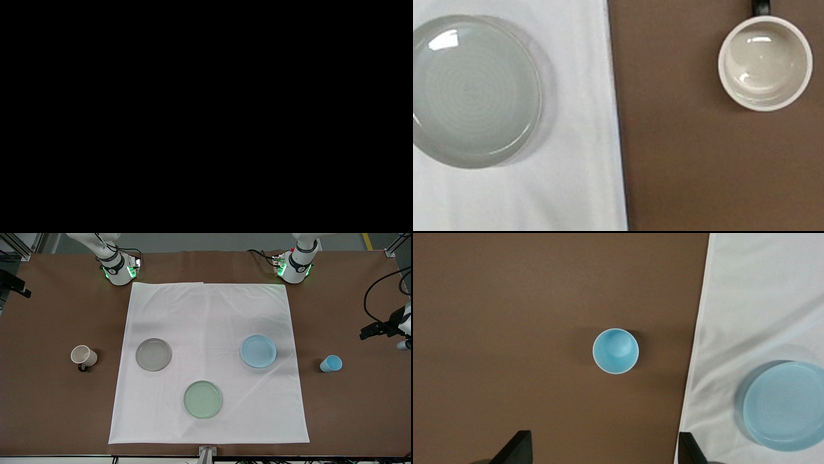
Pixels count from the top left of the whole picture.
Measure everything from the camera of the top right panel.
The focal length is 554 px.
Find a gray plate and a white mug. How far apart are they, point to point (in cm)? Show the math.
Gray plate: pixel (466, 90), depth ≈ 65.8 cm
White mug: pixel (764, 64), depth ≈ 63.2 cm
Difference across the image ≈ 35.4 cm
Depth difference = 65.8 - 63.2 = 2.6 cm
Straight-line distance = √(difference across the image² + depth difference²) = √(35.4² + 2.6²) = 35.5 cm
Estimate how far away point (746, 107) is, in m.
0.649
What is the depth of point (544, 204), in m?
0.688
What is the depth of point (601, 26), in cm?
64.0
